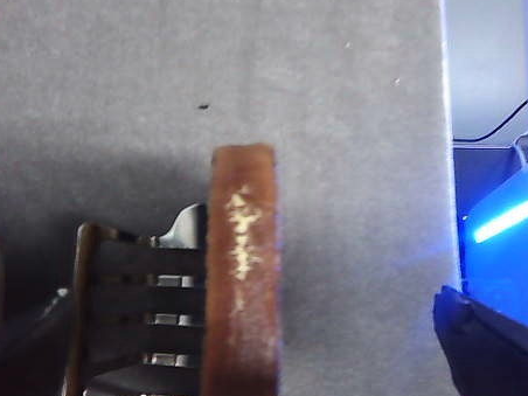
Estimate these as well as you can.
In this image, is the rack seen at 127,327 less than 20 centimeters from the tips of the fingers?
yes
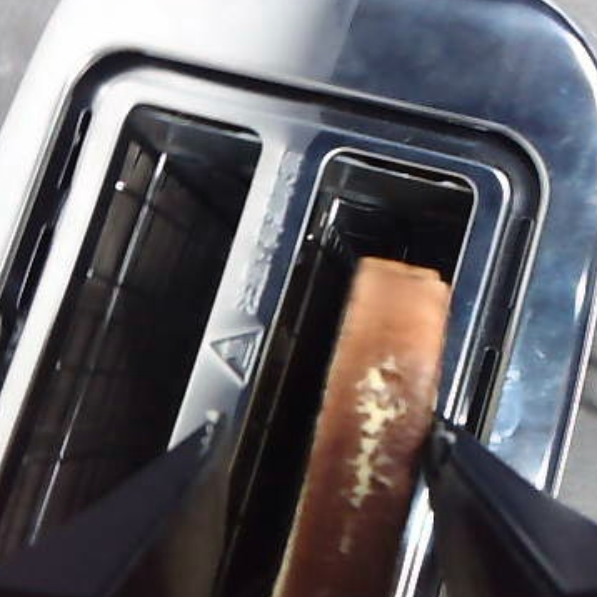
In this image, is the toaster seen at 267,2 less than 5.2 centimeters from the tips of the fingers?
no
